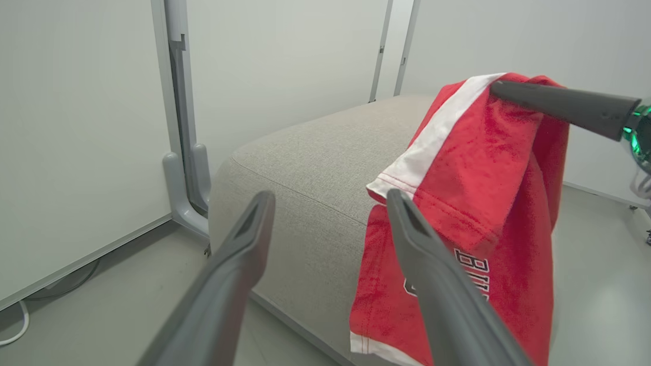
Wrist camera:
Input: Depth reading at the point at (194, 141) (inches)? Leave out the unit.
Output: 29.2
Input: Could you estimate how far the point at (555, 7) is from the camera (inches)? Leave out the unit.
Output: 40.1
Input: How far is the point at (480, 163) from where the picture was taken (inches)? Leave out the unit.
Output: 7.1
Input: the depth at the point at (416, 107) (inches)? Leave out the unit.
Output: 31.1
